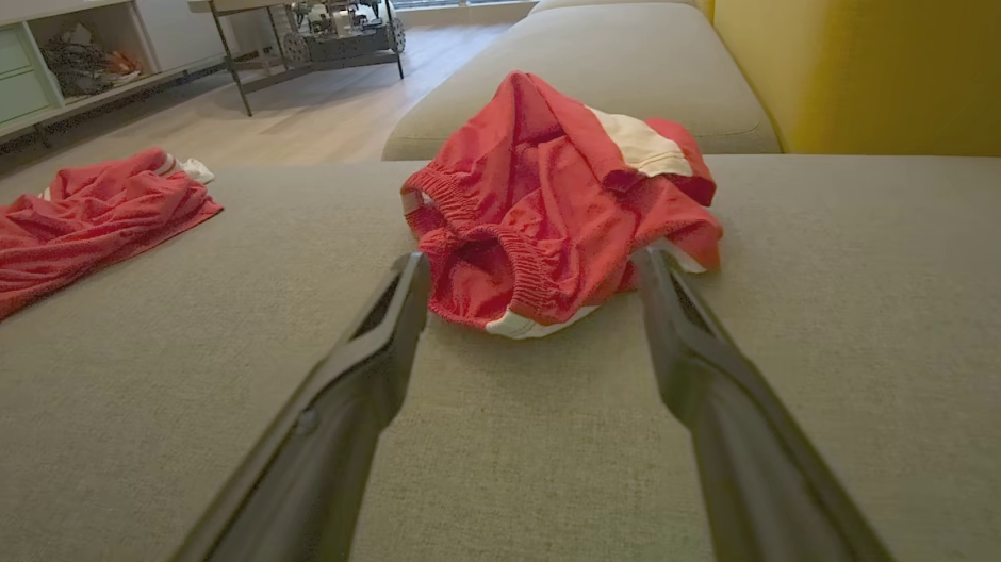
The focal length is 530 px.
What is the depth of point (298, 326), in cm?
31.9
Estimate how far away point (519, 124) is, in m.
0.376
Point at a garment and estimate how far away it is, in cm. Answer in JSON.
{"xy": [560, 185], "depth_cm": 33.3}
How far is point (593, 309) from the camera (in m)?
0.293
